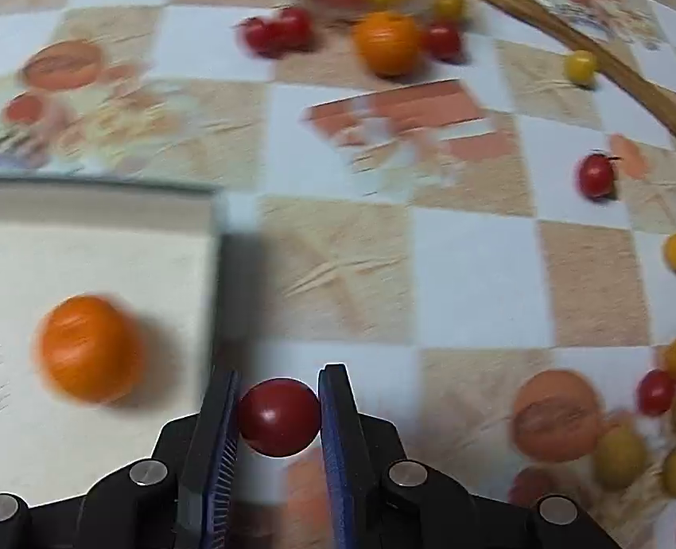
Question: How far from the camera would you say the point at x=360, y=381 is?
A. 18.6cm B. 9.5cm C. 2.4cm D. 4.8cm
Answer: A

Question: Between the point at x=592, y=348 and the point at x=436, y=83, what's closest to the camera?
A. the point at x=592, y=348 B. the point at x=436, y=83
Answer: A

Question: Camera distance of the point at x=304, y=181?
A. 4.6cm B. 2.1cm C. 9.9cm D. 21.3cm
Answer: D

